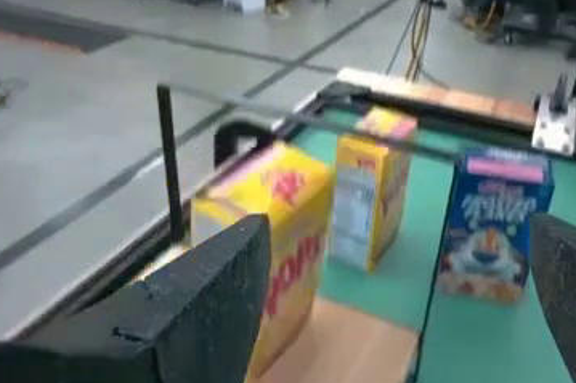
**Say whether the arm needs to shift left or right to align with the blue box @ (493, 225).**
right

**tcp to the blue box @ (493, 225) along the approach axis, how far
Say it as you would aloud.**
twenty-five centimetres

